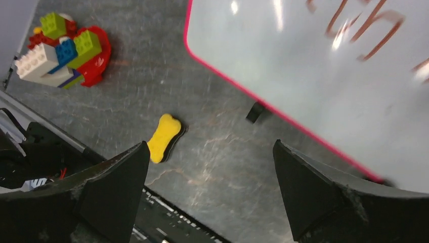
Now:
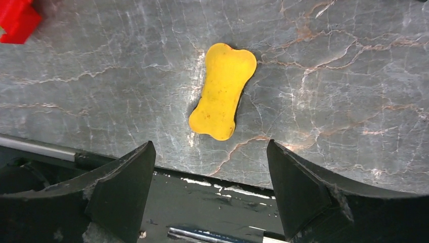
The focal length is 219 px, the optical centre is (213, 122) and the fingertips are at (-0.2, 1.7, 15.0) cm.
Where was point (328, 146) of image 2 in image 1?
[211, 187]
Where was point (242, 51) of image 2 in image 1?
[176, 120]
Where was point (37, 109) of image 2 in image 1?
[79, 119]
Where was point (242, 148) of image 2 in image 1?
[167, 173]
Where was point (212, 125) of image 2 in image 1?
[153, 153]
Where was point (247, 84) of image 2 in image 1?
[179, 138]
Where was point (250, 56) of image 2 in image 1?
[178, 123]
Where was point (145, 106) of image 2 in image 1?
[129, 134]
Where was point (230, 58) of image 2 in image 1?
[169, 122]
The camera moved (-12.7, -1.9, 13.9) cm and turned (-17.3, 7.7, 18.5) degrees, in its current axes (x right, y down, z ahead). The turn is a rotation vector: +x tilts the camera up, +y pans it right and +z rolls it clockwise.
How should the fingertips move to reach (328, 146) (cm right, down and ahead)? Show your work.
In image 1: (211, 187)
Lens distortion: small
Corrected for the turn = (211, 187) rotated by (17.3, -7.7, -18.5) degrees = (192, 122)
Shift in x = 192 − 328 = -136 px
Pixels from centre = 192 − 213 = -21 px
Depth = (focal length × move right − pixels from centre × move ahead) / shift = (219 × (-12.7) − (-21) × 13.9) / (-136) = (-2781.3 − (-291.9)) / (-136) = -2489.4 / (-136) = 18.3 cm
Right of the camera = (x − centre x) × depth / focal length = (328 − 213) × 18.3 / 219 = 9.6 cm
Down from the camera = (y − centre y) × depth / focal length = (146 − 122) × 18.3 / 219 = 2.0 cm
Offset = (right, down, depth) − fingertips = (9.6, 2.0, 18.3) − (-0.2, 1.7, 15.0) = (9.8, 0.3, 3.3) cm
Would closing now pinch that exact spot? no
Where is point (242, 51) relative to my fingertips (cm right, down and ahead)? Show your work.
In image 1: (176, 120)
Lens distortion: small
Corrected for the turn = (176, 120) rotated by (17.3, -7.7, -18.5) degrees = (133, 70)
Shift in x = 133 − 242 = -109 px
Pixels from centre = 133 − 213 = -80 px
Depth = (focal length × move right − pixels from centre × move ahead) / shift = (219 × (-12.7) − (-80) × 13.9) / (-109) = (-2781.3 − (-1112)) / (-109) = -1669.3 / (-109) = 15.3 cm
Right of the camera = (x − centre x) × depth / focal length = (242 − 213) × 15.3 / 219 = 2.0 cm
Down from the camera = (y − centre y) × depth / focal length = (51 − 122) × 15.3 / 219 = -5.0 cm
Offset = (right, down, depth) − fingertips = (2.0, -5.0, 15.3) − (-0.2, 1.7, 15.0) = (2.2, -6.7, 0.3) cm
Would closing now pinch that exact spot? no
